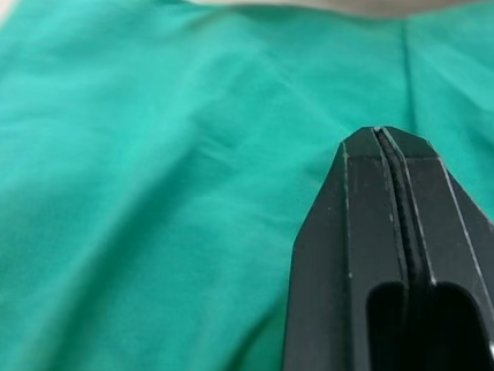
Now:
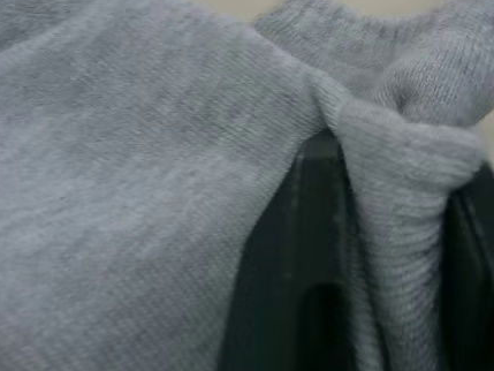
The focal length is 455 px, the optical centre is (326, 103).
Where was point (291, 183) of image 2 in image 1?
on the gripper
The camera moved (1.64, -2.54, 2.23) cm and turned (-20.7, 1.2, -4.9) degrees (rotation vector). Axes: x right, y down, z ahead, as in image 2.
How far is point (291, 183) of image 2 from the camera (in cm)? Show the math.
Match in image 1: it moves with the camera, so can't triangulate
Depth ~ 6.7 cm
